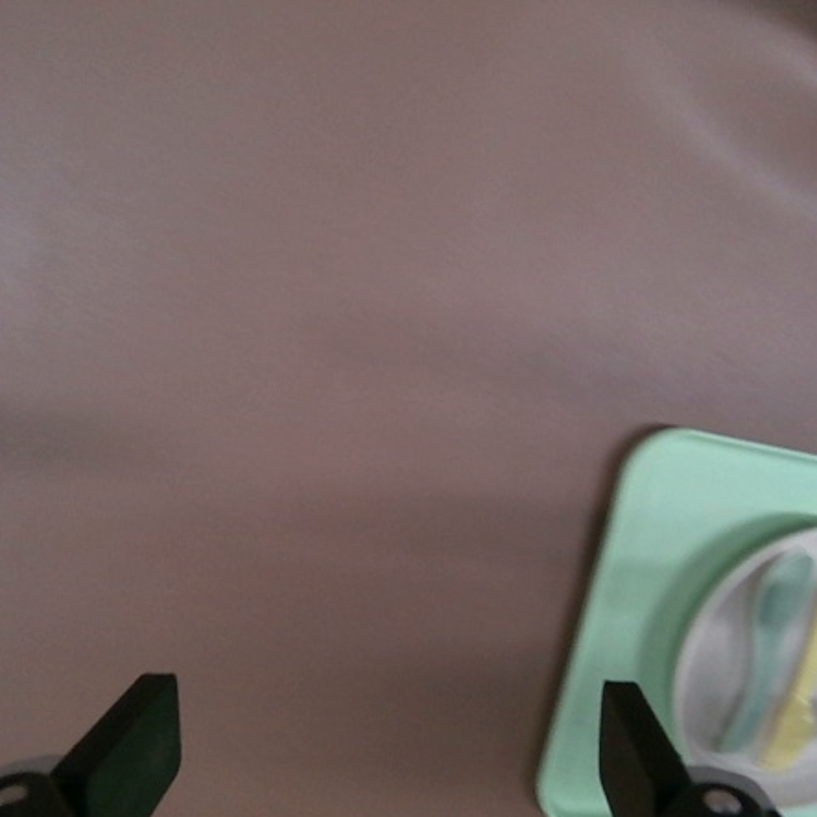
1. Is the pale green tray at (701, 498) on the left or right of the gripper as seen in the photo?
Right
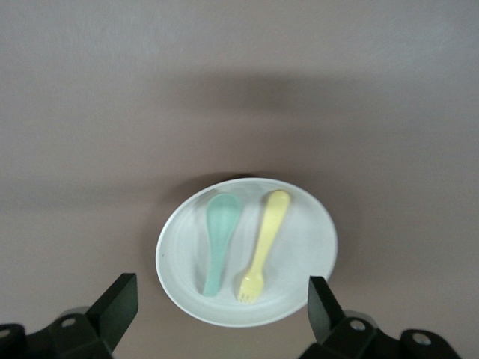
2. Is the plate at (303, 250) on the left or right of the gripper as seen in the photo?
Right
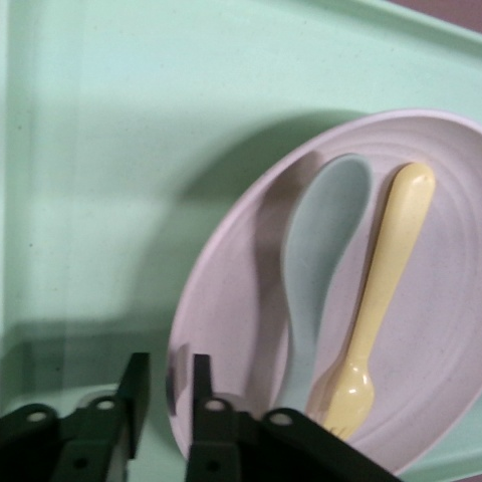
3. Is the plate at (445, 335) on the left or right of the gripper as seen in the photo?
Right
